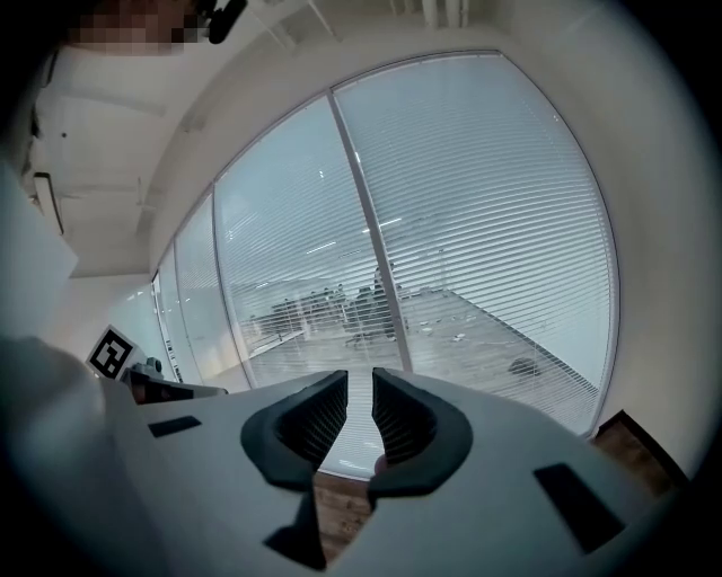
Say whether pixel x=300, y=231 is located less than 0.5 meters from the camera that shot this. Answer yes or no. no
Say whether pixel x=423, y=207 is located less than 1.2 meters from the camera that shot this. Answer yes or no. yes
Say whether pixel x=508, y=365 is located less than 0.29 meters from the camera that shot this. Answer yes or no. no
